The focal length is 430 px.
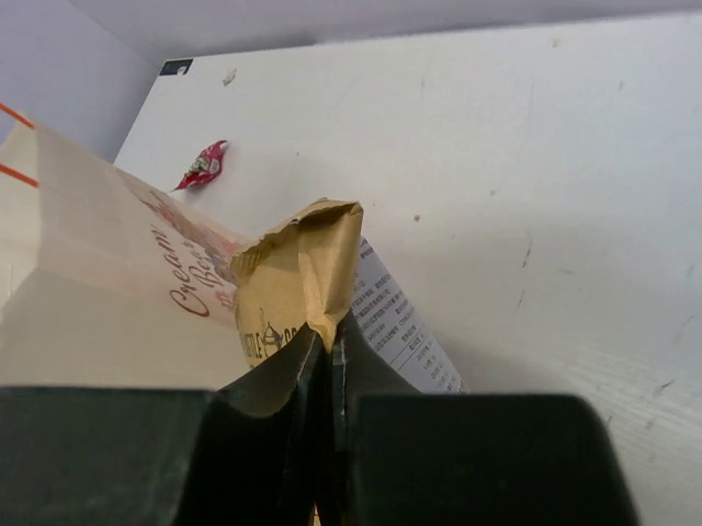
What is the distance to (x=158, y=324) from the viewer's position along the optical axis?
0.27m

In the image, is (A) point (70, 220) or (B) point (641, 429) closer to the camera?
(A) point (70, 220)

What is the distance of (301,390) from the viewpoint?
0.08 meters

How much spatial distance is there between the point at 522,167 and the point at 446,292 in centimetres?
12.8

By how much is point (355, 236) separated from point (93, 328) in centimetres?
18.3

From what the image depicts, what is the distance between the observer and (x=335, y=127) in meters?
0.52

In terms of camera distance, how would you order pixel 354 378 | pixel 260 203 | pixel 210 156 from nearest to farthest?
pixel 354 378
pixel 260 203
pixel 210 156

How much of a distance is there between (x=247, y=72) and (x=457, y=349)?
1.855 ft

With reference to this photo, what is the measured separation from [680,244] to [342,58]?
0.44 metres

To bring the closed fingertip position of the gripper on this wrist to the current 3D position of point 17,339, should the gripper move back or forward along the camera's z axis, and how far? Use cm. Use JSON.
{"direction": "forward", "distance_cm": 7.2}

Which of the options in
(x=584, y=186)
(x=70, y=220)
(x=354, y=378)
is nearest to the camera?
(x=354, y=378)

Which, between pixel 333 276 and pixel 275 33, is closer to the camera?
pixel 333 276

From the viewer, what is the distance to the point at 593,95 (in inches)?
14.10

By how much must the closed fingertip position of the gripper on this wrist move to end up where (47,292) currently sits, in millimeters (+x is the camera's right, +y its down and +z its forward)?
(-147, -5, 65)

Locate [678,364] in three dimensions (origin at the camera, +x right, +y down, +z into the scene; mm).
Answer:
(208, 60, 270)

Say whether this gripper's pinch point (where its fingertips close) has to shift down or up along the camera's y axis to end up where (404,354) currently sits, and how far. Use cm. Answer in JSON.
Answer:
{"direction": "down", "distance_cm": 2.2}

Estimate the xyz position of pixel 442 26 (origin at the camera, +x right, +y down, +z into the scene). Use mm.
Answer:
(103, -274, 480)

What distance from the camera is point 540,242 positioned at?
343 mm

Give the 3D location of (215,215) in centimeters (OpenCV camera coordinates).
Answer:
(-18.9, -7.6, 59.8)

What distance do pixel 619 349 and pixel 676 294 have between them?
51 millimetres

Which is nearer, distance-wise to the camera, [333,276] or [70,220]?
[333,276]

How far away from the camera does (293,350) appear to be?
102 mm

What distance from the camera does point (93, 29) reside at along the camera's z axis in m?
0.80

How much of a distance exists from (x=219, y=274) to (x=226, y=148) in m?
0.36

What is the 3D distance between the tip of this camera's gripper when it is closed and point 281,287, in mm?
35

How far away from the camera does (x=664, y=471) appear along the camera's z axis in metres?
0.26

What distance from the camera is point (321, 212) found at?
0.15 m
